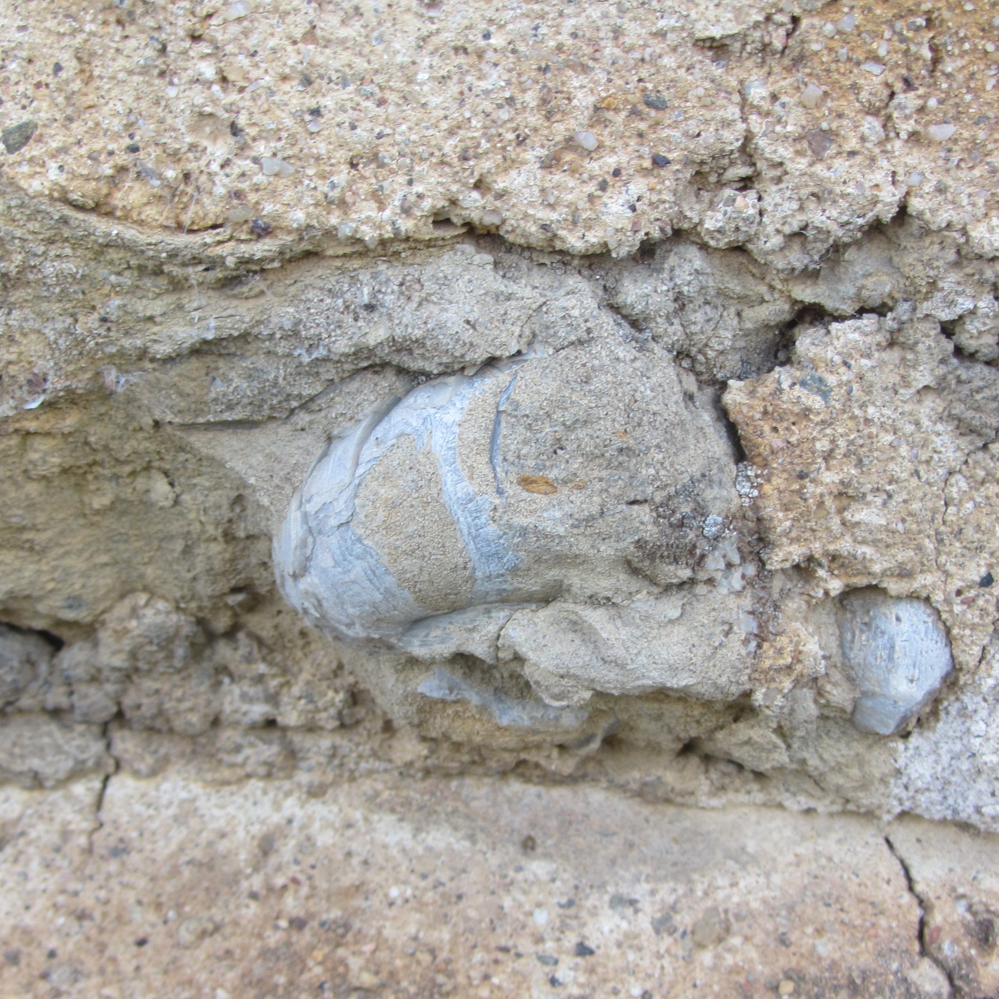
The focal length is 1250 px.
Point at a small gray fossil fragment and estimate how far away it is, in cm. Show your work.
Location: (532, 532)
Endpoints: (285, 519), (733, 542)
Apparent size = √((733 - 285)² + (542 - 519)²) = 449 px
Actual size ≈ 5.8 cm
Depth = focal length × actual size / apparent size = 1250 × 5.8 / 449 = 16.1 cm
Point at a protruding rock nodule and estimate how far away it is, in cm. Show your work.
Location: (892, 658)
Endpoints: (885, 592), (900, 731)
Apparent size = √((900 - 885)² + (731 - 592)²) = 140 px
Actual size ≈ 2.0 cm
Depth = focal length × actual size / apparent size = 1250 × 2.0 / 140 = 17.9 cm
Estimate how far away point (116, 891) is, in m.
0.19
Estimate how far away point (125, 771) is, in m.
0.20
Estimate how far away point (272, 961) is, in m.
0.19
